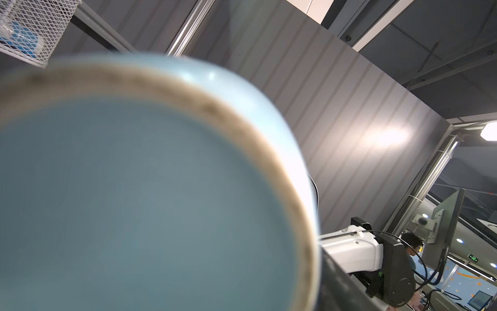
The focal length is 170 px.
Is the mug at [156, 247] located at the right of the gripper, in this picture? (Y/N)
N
